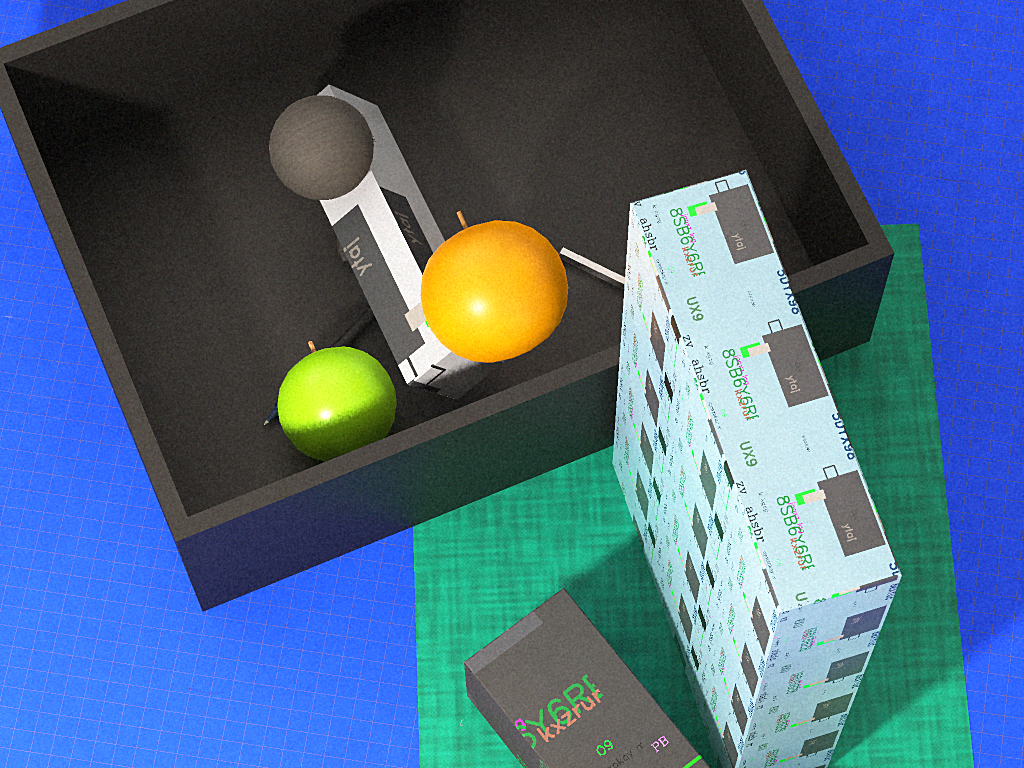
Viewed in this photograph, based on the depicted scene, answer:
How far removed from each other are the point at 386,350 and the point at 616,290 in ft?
0.440

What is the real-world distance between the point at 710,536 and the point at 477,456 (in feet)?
0.729

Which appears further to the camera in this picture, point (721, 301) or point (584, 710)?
point (584, 710)

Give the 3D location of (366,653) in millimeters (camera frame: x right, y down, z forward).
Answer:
(-78, 145, 1523)

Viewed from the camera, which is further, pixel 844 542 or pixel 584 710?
pixel 584 710

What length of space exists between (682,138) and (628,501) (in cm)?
22.7

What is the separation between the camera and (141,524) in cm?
155.1

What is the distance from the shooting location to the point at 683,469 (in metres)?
1.320

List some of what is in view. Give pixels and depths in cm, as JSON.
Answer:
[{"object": "box", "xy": [744, 481], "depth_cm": 119.9}]

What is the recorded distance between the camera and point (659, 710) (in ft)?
4.724

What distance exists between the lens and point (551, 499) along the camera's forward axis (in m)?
1.553

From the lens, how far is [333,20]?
1625 millimetres

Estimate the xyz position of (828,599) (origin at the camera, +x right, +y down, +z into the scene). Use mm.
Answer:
(132, 90, 1183)

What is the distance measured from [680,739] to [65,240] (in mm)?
411

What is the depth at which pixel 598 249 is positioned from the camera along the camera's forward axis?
1.605 meters

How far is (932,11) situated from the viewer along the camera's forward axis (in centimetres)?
166.3

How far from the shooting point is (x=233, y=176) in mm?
1624

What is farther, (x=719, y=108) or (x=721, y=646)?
(x=719, y=108)
